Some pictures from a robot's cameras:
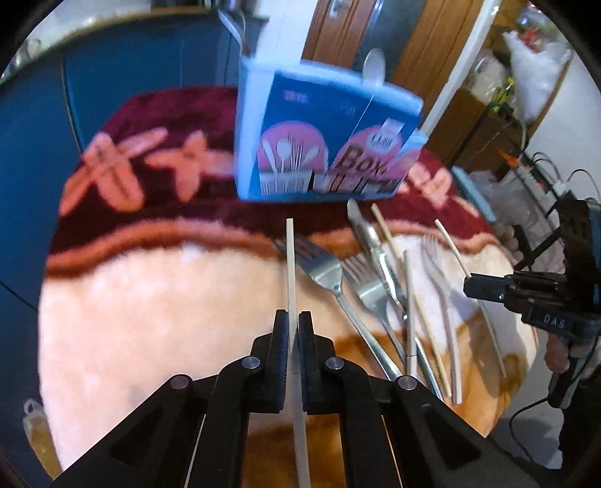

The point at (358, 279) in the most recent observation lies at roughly 17.0 cm from the camera.
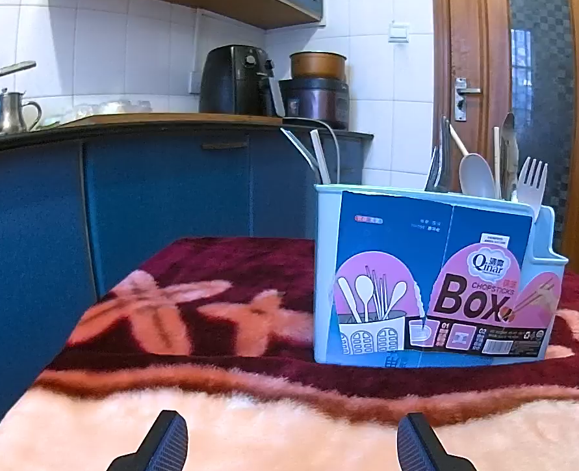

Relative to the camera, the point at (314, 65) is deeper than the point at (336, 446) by 130.5 cm.
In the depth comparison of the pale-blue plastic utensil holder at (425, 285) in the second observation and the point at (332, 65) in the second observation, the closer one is the pale-blue plastic utensil holder at (425, 285) in the second observation.
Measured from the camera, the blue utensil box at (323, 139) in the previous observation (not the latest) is 15.1 cm away.
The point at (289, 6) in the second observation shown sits 143.0 cm from the camera.
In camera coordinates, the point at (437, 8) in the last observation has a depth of 136.5 cm.
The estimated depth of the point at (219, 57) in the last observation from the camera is 124.3 cm.
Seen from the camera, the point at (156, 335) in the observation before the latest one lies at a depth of 12.0 cm.
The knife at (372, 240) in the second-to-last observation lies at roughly 19.2 cm from the camera.
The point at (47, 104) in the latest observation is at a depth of 97.7 cm.
